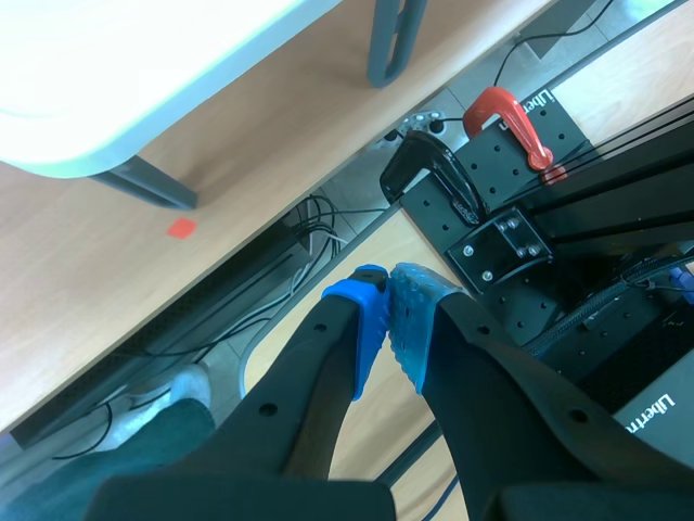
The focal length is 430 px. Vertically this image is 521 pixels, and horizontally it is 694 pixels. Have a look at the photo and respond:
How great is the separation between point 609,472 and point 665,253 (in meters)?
0.311

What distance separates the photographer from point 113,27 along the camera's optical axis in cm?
20.5

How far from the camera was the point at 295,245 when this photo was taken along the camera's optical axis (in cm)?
62.4

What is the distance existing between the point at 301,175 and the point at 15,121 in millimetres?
256

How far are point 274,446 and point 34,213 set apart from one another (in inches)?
18.83

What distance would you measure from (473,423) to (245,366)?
0.356 metres

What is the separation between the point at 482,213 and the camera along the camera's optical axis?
402 mm

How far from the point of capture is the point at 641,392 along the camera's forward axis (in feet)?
1.148

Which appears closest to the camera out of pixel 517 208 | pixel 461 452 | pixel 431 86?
pixel 461 452

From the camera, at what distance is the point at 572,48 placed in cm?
106.0

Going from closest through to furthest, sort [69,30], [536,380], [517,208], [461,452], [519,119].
[536,380] → [461,452] → [69,30] → [517,208] → [519,119]

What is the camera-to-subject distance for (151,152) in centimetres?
42.5

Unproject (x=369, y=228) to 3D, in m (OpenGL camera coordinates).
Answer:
(0.018, 0.041, -0.425)

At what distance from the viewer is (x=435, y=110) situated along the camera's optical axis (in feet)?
3.592

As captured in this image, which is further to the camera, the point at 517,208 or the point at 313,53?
the point at 313,53

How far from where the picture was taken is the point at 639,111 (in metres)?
0.429

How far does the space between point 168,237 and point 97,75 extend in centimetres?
23.8

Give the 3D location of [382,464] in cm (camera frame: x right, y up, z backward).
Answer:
(3.1, -18.9, -41.2)

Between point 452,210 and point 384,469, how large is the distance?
26.0 cm

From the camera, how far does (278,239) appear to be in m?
0.596

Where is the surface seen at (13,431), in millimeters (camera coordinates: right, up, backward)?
(-432, -208, -541)

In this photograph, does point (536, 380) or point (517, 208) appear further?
point (517, 208)

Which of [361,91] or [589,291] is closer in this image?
[589,291]
